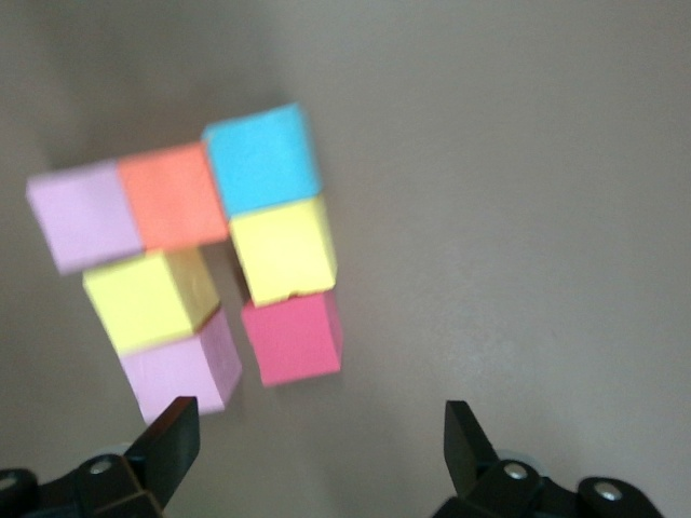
Operator: Should a person facing the camera turn right to look at the pink block located at (181, 370)?
Robot: yes
Operator: In a horizontally flipped copy of this image, which side of the red block located at (295, 338) would the pink block located at (181, 370) be on, right or left?
Robot: right
